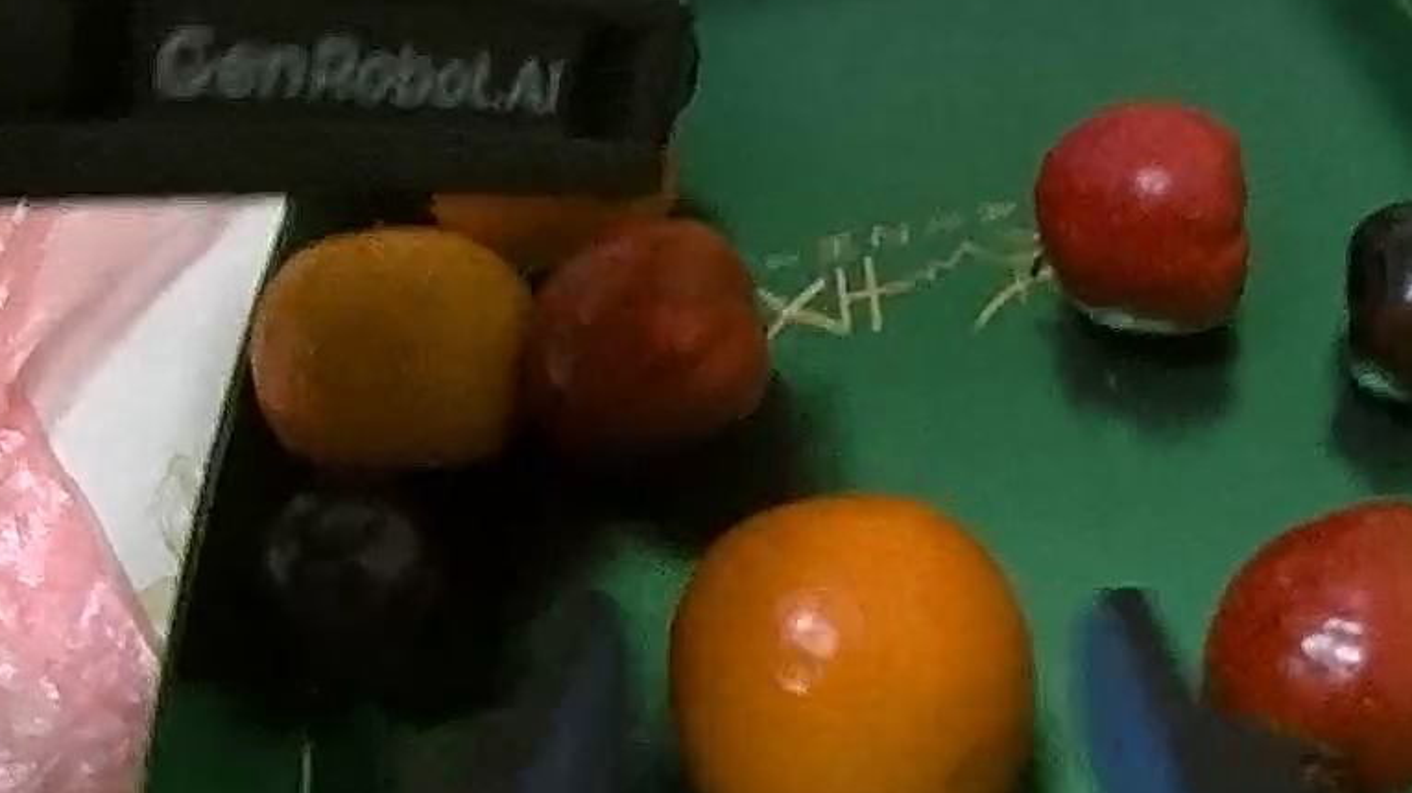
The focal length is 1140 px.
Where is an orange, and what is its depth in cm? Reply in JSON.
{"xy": [851, 683], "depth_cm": 10.0}
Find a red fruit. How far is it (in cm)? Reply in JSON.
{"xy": [1350, 655], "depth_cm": 10.3}
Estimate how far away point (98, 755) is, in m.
0.140
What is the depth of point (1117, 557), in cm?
14.5
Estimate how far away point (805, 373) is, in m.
0.174
